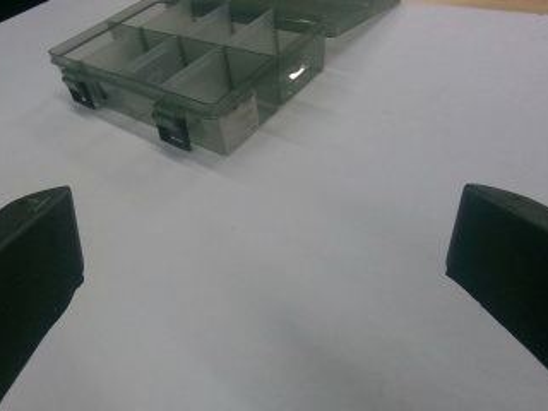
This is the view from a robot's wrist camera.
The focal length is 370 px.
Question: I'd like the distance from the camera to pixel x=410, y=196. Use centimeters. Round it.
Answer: I'd say 20 cm.

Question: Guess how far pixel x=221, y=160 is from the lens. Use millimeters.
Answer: Looks like 241 mm.

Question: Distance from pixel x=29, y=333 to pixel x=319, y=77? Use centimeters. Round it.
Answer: Roughly 27 cm in a straight line.

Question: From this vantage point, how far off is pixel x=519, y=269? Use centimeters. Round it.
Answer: That's 8 cm.

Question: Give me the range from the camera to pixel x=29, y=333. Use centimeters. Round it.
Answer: That's 7 cm.

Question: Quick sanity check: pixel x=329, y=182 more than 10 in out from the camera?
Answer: No.

